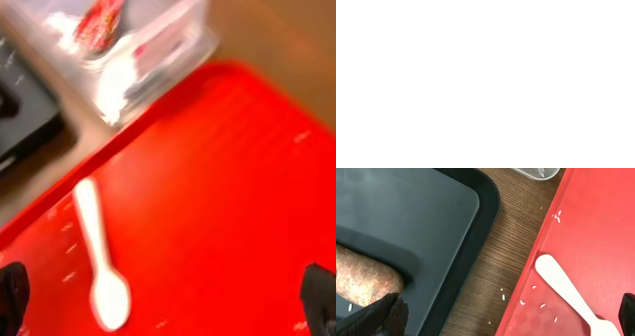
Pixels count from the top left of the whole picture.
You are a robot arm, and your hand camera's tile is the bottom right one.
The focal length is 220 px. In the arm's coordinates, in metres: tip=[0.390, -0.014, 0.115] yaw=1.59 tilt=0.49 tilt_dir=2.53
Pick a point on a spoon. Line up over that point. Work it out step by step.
Spoon: at (568, 294)
Spot straight below the gripper: (479, 261)
Error right in the image ≈ 0.103 m
Error up in the image ≈ -0.051 m
Image right, in the arm's axes = (cos(yaw), sin(yaw)) = (cos(1.59), sin(1.59)) = (-0.019, 1.000)
Image up, in the arm's axes = (-sin(yaw), cos(yaw)) = (-1.000, -0.019)
Move = error right × image right + error up × image up = 0.103 × (-0.019, 1.000) + (-0.051) × (-1.000, -0.019) = (0.049, 0.104) m
Goal = tip + move = (0.390, -0.014) + (0.049, 0.104) = (0.439, 0.090) m
Distance to move = √(0.049² + 0.104²) = 0.115 m
Already lined up (within 0.02 m)? 0.115 ≥ 0.02, so no
